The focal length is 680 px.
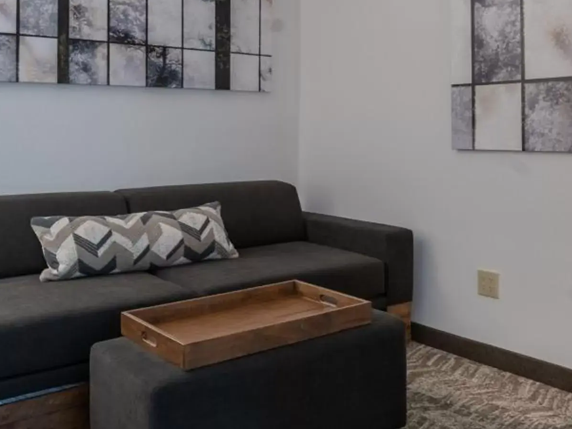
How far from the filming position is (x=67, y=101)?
11.3 ft

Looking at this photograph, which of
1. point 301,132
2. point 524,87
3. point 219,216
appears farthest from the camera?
point 301,132

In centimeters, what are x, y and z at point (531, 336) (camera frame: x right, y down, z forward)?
(109, 54, 301)

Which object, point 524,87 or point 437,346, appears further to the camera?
point 437,346

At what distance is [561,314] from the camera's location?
2861mm

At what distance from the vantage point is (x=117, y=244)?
10.0ft

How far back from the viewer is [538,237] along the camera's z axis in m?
2.92

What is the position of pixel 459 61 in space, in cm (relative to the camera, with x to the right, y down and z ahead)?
(84, -74, 316)

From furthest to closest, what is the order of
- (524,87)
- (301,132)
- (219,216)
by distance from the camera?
(301,132)
(219,216)
(524,87)

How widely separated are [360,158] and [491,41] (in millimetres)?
1104

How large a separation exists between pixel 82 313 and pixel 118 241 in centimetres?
56

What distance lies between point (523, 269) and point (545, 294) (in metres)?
0.15

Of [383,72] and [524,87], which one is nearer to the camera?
[524,87]

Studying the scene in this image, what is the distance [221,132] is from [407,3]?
4.22 feet

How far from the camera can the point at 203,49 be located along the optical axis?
12.4 feet

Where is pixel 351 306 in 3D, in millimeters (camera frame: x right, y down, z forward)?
(233, 312, 2398)

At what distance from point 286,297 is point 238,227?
88 cm

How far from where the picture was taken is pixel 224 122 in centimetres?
396

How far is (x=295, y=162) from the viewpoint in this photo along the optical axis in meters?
4.29

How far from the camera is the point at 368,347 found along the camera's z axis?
2.36 m

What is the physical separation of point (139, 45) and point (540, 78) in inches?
79.5

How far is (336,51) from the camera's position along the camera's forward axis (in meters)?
3.93

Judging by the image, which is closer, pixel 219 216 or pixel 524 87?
pixel 524 87
